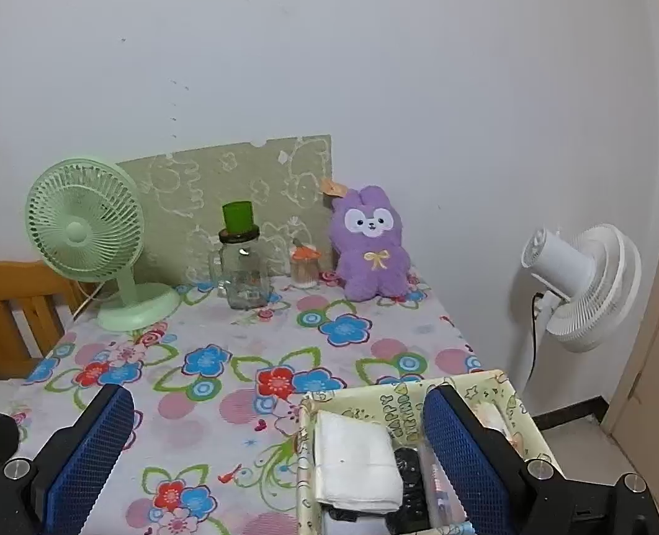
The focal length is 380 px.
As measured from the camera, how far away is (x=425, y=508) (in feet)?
0.887

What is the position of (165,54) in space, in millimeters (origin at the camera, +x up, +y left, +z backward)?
(421, 301, -609)

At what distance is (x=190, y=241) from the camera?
0.762 metres

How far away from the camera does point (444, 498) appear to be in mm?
259

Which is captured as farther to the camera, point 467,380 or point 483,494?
point 467,380

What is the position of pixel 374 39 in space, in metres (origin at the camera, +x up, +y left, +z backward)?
(0.444, -0.101, -0.650)

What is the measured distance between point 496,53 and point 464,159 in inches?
10.17

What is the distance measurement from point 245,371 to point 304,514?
31.6 cm

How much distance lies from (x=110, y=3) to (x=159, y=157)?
0.363m

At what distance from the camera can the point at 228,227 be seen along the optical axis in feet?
2.080

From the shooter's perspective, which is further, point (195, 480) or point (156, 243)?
point (156, 243)

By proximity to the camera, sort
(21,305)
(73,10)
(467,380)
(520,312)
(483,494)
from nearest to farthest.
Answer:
(483,494)
(467,380)
(73,10)
(21,305)
(520,312)

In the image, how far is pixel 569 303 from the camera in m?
0.713

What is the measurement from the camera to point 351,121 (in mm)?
710

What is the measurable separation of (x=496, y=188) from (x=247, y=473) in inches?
29.49

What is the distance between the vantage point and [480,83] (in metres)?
0.703

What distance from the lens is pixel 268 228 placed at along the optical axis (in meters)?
0.773

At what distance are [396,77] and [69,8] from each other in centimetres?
69.9

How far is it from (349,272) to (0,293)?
856mm

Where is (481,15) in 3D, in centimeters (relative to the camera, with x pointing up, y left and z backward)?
(53.6, -34.4, -64.3)

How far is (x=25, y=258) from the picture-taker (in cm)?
70.7

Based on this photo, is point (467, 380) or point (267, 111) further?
point (267, 111)

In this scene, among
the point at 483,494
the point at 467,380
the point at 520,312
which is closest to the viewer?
the point at 483,494
